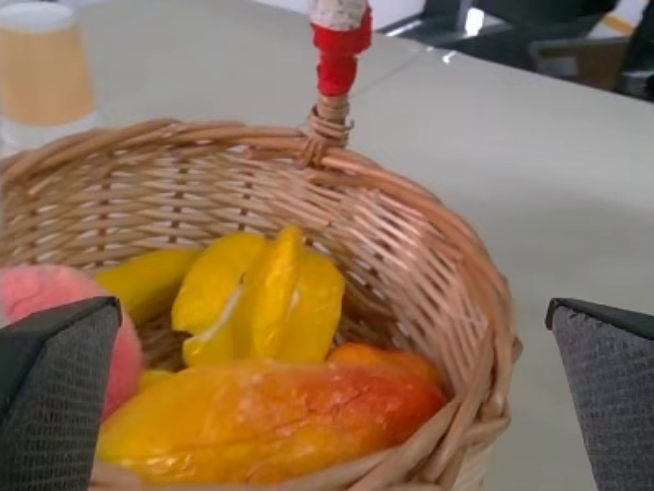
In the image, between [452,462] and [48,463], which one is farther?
[452,462]

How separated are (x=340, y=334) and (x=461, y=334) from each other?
0.266 ft

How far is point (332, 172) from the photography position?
28.3 cm

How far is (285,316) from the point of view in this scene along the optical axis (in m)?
0.252

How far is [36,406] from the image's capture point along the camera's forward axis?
0.070m

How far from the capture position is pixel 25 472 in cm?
6.6

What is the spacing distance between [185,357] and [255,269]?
4.7cm

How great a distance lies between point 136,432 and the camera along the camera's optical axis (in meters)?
0.162

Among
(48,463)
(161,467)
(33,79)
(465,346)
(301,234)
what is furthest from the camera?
(33,79)

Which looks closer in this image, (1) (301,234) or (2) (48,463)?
(2) (48,463)

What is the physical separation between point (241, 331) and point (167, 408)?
76 millimetres

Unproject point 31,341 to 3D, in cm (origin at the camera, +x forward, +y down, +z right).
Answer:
(7.5, 1.2, -3.6)

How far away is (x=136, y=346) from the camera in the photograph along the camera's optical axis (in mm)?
212

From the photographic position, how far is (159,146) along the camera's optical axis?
0.277m

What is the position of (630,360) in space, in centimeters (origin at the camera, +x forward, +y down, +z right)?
(8.4, 1.5, 3.8)

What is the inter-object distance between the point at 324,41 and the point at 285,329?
110 mm

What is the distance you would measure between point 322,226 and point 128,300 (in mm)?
92

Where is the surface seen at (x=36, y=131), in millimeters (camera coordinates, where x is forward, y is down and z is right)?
(436, -79, -201)

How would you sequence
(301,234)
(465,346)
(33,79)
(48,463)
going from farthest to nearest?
(33,79), (301,234), (465,346), (48,463)

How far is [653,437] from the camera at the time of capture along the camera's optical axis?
0.079m

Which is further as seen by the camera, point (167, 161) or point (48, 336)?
point (167, 161)

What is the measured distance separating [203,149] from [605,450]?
226mm

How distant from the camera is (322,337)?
256 millimetres
